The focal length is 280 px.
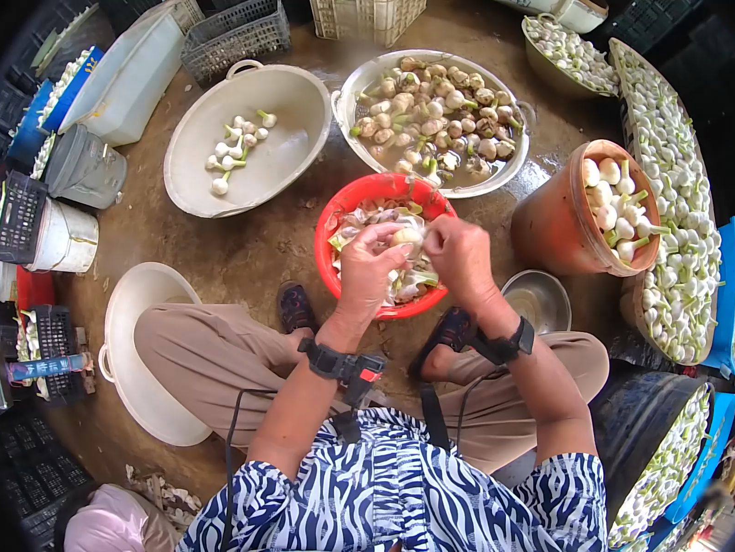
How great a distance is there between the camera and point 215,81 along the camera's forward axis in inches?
32.43

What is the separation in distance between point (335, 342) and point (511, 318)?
0.713 feet

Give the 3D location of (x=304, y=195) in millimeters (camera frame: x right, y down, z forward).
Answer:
(-189, -238, 800)

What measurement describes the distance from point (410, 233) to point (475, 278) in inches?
3.88

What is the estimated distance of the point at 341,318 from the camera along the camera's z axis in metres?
0.33

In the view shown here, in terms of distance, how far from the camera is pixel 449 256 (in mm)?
309

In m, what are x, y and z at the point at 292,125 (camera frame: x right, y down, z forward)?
(-0.252, -0.500, 0.814)

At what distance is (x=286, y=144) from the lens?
31.72 inches

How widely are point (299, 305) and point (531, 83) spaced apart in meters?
1.24

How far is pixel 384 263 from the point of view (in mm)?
332

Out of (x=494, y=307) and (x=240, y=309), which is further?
(x=240, y=309)

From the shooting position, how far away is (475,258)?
30.2 cm

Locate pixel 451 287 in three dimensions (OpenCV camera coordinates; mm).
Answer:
(98, 13, 318)

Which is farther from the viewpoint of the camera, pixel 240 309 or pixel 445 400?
pixel 240 309

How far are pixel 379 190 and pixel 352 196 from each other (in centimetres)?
6.0

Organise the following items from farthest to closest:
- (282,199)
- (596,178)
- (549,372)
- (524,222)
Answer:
(282,199)
(524,222)
(596,178)
(549,372)

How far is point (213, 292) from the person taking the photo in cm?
76.3

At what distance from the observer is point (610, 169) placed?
45.7 cm

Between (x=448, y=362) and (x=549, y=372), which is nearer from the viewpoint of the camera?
(x=549, y=372)

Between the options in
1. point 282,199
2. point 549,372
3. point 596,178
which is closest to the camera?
point 549,372

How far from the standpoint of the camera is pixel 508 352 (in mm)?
310

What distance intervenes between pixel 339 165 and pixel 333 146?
6.5 cm

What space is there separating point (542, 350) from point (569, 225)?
1.084 ft
